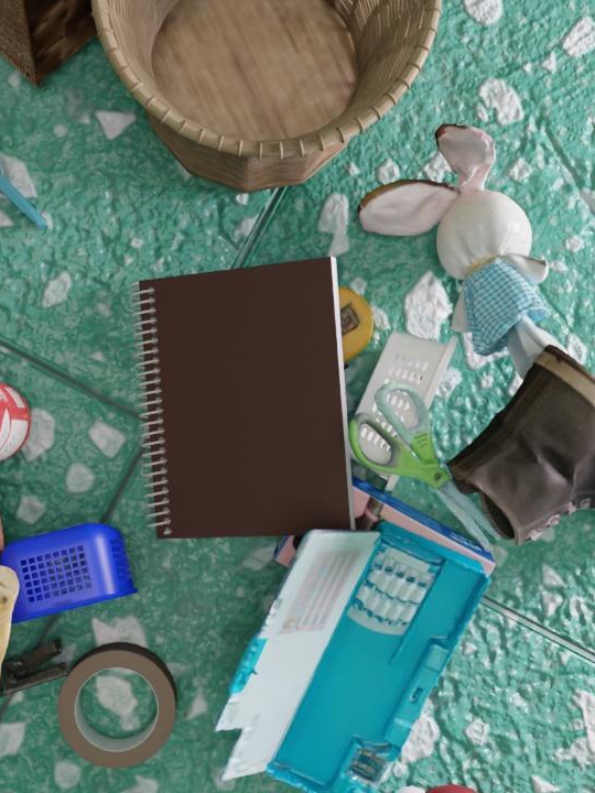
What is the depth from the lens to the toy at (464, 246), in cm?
78.7
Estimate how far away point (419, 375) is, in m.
0.78
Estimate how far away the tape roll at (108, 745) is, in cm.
81.3
